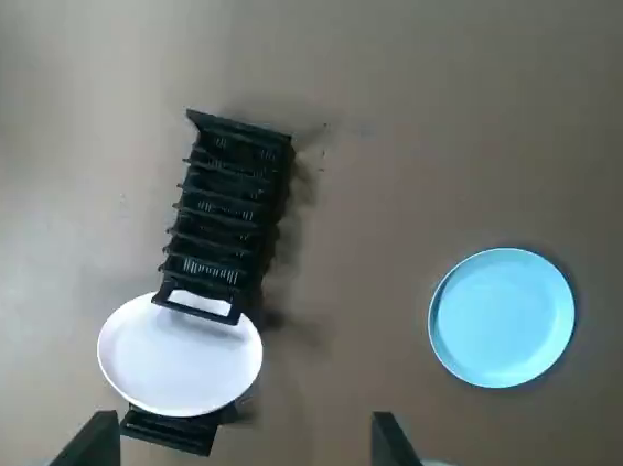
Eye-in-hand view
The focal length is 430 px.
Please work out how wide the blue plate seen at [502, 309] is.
0.183 m
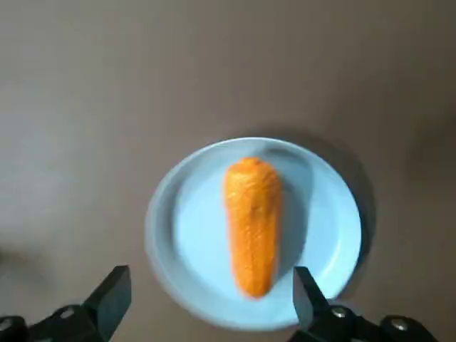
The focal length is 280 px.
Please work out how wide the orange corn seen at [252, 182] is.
0.041 m
